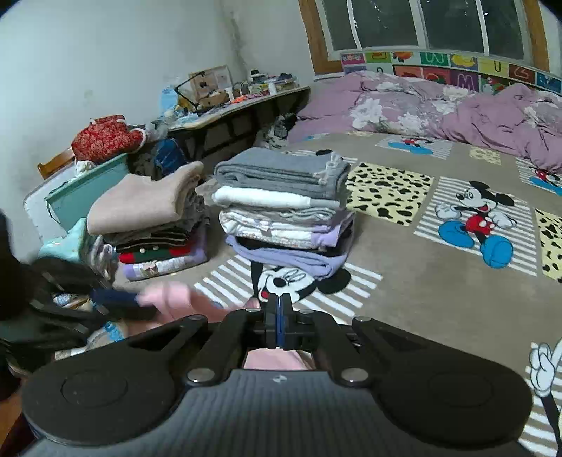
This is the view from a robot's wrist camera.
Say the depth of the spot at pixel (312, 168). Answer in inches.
~17.4 in

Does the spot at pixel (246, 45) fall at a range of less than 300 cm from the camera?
Yep

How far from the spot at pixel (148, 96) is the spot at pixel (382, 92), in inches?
~59.4 in

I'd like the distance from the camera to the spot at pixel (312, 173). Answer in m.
~0.432 m

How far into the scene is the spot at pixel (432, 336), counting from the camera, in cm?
~31.7 cm

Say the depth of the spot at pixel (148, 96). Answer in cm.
~148.4 cm

